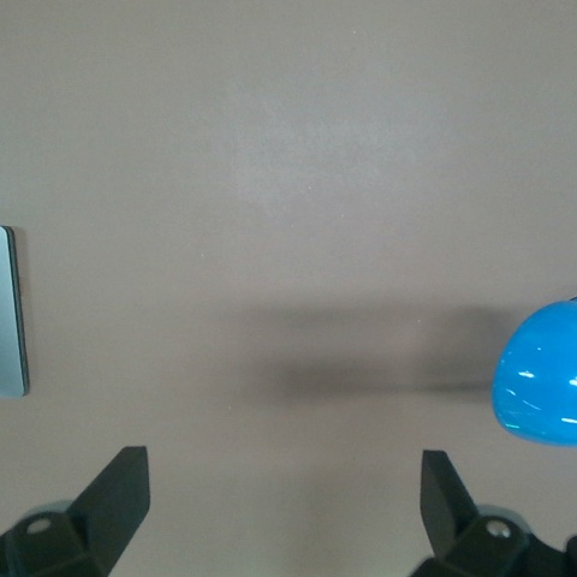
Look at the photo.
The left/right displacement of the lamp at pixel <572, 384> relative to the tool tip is 18 centimetres right.
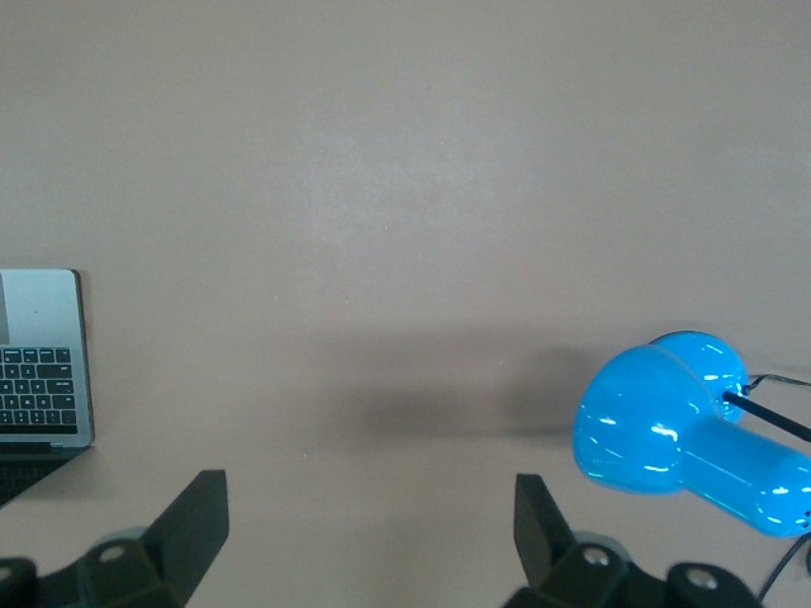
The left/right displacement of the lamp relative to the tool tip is 18 centimetres right.
